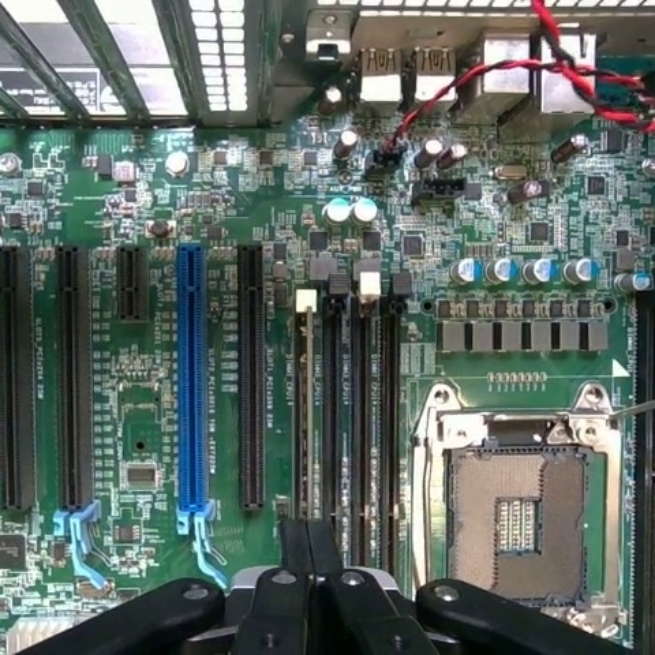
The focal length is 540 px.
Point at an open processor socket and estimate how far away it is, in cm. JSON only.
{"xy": [516, 509], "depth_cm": 19.5}
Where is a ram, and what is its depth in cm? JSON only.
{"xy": [304, 411], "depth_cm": 19.2}
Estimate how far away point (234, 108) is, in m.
0.175
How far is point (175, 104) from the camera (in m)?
0.179
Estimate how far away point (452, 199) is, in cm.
18.7
